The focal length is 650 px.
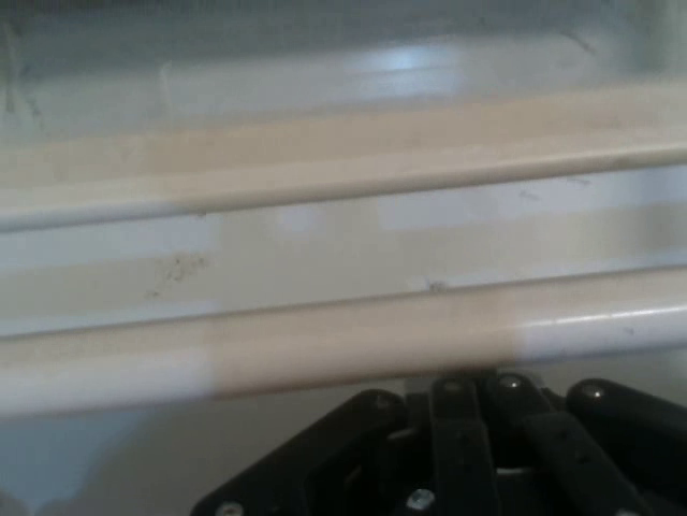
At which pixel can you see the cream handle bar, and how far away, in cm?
[345, 345], 15.0 cm

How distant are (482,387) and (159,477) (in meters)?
0.165

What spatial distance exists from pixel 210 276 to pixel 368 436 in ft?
0.604

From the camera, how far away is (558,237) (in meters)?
0.297

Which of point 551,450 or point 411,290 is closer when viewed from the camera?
point 551,450

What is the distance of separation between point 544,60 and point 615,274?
0.699ft

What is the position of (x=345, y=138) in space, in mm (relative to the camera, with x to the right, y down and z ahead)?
(0, -25, 134)

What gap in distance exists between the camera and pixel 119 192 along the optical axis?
12.7 centimetres

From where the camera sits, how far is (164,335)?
15.2 centimetres

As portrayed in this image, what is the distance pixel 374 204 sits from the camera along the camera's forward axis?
0.307 metres

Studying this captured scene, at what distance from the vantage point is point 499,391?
0.450 feet

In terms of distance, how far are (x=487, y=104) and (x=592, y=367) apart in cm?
16.8

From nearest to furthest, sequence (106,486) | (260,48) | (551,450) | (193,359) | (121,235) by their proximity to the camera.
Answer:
1. (551,450)
2. (193,359)
3. (106,486)
4. (121,235)
5. (260,48)

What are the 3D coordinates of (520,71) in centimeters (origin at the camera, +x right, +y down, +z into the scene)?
(9.1, -9.7, 34.0)

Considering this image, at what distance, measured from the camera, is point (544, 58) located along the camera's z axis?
1.122 ft

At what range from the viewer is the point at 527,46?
1.132ft

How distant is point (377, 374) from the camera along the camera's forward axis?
0.152 metres

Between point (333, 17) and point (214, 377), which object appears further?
point (333, 17)
